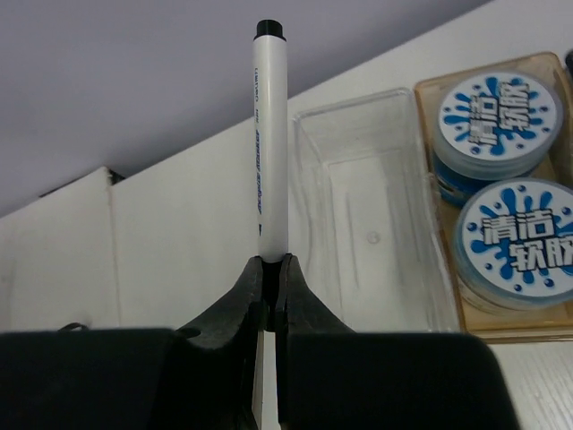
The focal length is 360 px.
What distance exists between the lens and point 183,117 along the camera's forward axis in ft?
1.162

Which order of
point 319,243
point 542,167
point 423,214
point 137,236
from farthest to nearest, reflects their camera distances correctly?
1. point 137,236
2. point 319,243
3. point 423,214
4. point 542,167

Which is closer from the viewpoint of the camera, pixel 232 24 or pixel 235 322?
pixel 235 322

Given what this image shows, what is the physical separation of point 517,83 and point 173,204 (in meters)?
0.287

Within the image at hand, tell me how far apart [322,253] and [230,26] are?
19.6 centimetres

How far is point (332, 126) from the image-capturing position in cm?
26.7

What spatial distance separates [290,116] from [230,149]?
0.065 metres

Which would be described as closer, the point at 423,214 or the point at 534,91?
the point at 534,91

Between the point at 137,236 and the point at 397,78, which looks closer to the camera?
the point at 397,78

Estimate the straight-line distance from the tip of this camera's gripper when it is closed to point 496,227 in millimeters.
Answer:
114

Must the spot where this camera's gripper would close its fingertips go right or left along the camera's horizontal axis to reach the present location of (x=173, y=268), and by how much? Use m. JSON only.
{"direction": "left", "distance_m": 0.098}

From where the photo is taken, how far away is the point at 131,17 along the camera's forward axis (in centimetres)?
25.7

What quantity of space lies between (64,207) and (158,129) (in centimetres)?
14.1

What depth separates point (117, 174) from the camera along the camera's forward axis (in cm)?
39.4

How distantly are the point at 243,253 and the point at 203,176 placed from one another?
0.092 m

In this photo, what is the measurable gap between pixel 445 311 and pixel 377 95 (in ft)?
0.493

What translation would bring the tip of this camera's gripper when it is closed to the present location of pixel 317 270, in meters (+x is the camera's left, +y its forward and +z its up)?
(-0.028, 0.124, -0.022)

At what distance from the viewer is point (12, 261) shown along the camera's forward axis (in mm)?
386

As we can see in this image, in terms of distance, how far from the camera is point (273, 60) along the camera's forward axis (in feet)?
0.407

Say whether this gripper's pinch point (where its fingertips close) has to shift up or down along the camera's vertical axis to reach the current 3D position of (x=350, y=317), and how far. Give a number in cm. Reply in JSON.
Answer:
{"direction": "down", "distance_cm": 5.2}

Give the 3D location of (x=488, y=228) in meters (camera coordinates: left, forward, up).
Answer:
(-0.101, 0.177, -0.006)

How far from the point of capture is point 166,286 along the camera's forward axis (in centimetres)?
31.3

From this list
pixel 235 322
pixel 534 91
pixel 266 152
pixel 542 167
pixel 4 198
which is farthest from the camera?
pixel 4 198

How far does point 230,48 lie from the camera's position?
0.988 feet

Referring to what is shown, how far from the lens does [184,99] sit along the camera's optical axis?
33.6cm

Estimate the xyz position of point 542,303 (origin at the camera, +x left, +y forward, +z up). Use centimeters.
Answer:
(-12.0, 16.5, -4.0)

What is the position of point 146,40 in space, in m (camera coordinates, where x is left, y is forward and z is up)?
(0.111, 0.275, 0.139)
